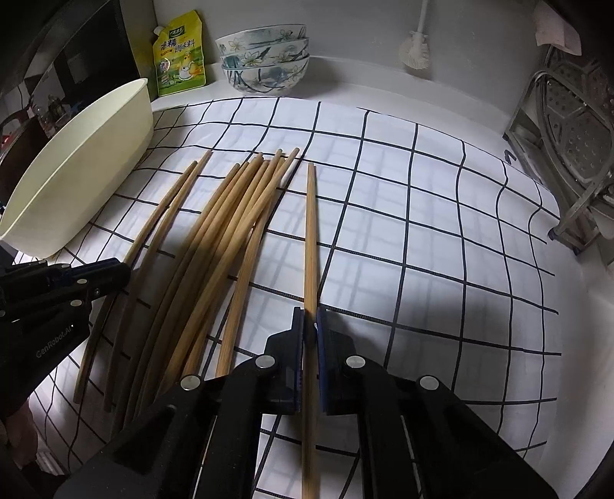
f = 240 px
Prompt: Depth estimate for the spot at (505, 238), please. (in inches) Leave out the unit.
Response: 6.0

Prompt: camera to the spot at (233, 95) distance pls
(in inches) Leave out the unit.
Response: 11.0

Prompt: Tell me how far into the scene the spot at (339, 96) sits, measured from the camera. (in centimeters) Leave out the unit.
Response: 26.4

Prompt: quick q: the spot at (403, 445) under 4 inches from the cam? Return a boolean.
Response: true

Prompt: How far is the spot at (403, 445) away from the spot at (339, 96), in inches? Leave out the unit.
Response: 13.8

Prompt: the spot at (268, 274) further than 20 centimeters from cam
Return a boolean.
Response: false

